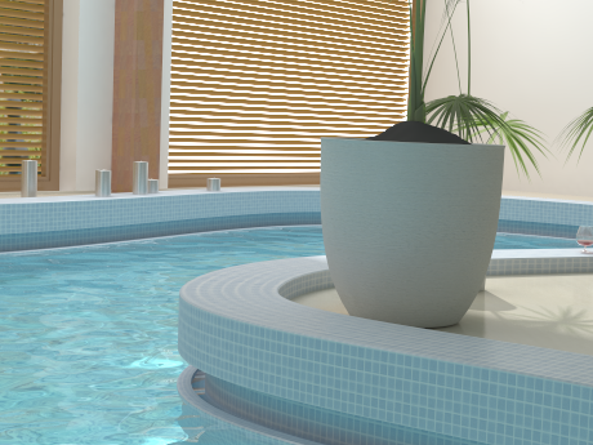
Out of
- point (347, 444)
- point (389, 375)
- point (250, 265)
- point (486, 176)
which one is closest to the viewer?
point (389, 375)

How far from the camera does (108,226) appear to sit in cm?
852

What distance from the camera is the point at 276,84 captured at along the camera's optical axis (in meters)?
12.5

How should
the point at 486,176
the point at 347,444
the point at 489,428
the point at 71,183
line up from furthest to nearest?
the point at 71,183 → the point at 486,176 → the point at 347,444 → the point at 489,428

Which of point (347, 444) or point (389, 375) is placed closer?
point (389, 375)

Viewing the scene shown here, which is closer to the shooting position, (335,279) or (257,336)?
(257,336)

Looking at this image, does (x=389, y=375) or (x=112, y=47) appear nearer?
(x=389, y=375)

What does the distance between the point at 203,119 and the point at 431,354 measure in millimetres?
8832

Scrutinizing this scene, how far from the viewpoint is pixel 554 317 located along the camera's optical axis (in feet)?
14.0

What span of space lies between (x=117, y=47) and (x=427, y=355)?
759 cm

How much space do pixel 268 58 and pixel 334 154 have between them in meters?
8.67

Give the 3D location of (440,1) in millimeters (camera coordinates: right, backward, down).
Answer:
(1754, -13843, -2691)

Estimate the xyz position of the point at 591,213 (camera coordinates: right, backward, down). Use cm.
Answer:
(263, -1001, -8)

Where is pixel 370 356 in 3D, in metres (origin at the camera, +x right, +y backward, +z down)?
(0.21, -3.20, 0.38)

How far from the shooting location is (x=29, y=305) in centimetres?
577

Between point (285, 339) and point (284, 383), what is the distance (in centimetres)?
13

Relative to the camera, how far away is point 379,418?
319cm

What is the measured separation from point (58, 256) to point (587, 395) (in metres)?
5.48

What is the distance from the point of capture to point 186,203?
9.32 metres

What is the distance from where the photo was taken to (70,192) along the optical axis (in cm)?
999

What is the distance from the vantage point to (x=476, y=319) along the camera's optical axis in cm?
418

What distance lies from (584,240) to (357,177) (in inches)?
95.6

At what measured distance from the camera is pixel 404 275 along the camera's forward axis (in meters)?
3.82
